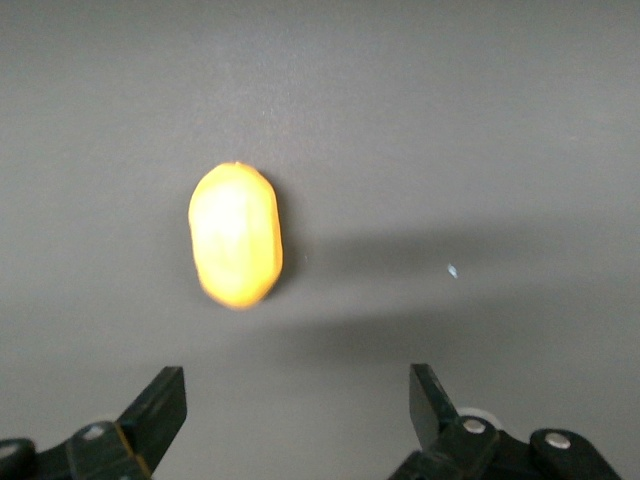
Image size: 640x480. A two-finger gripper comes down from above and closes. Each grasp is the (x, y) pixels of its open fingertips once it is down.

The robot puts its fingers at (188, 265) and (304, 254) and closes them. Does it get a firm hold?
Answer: Yes

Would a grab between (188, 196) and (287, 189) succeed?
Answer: Yes

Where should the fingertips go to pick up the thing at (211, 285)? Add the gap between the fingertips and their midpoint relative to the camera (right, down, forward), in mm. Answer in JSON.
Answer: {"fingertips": [[186, 238], [298, 228]], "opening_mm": 78, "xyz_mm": [-55, -7, 264]}

